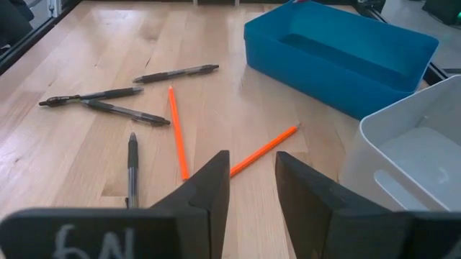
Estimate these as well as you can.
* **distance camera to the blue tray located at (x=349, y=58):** 43.8 cm.
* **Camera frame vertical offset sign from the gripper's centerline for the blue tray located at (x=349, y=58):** Up.
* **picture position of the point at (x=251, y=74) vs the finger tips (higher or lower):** Higher.
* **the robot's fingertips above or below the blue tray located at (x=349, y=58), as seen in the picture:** Below.
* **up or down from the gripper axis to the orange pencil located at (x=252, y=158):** Down.
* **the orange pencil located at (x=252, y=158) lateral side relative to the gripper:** Right.
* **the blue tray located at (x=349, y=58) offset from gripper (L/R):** 21.5 cm to the right.
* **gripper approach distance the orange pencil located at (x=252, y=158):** 15.2 cm.
